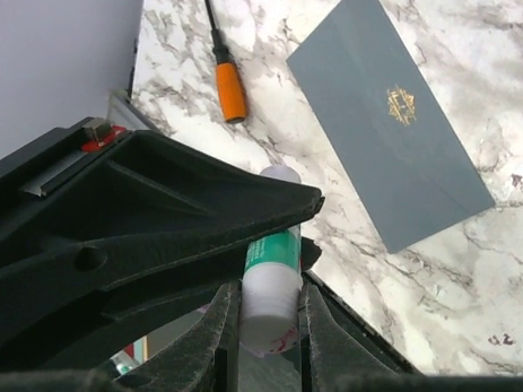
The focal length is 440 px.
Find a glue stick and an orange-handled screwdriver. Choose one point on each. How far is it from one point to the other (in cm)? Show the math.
Glue stick: pixel (272, 271), depth ≈ 14.2 cm
Orange-handled screwdriver: pixel (232, 101), depth ≈ 48.7 cm
Difference across the image ≈ 17.1 cm
Depth difference = 48.7 − 14.2 = 34.5 cm
Straight-line distance = √(difference across the image² + depth difference²) = √(17.1² + 34.5²) = 38.5 cm
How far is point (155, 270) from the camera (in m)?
0.147
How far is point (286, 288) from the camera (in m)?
0.138
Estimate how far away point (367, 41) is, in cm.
38.5
